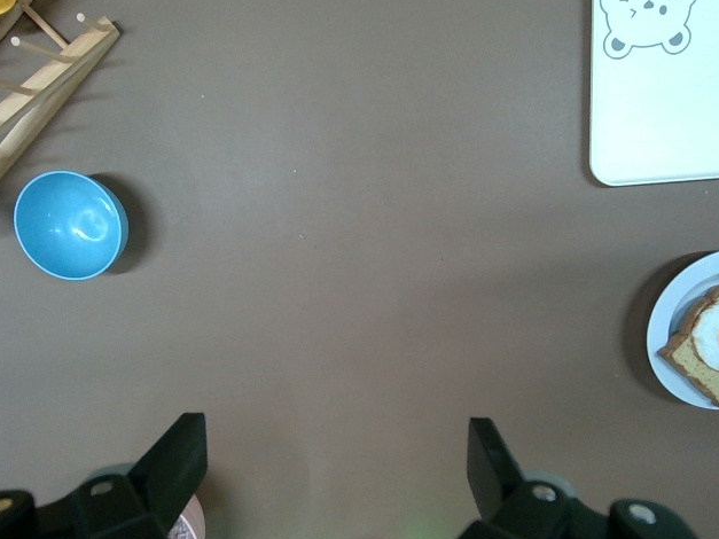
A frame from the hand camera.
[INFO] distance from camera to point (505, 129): 565 millimetres
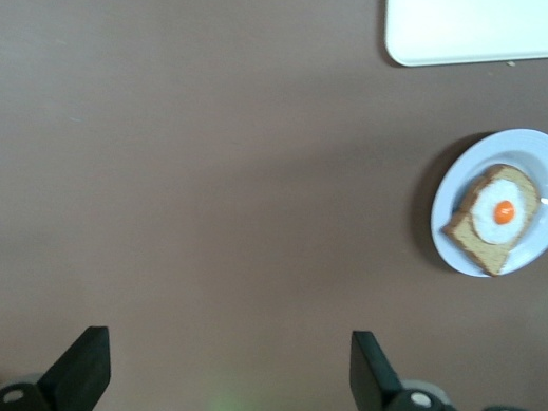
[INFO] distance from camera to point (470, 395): 751 millimetres
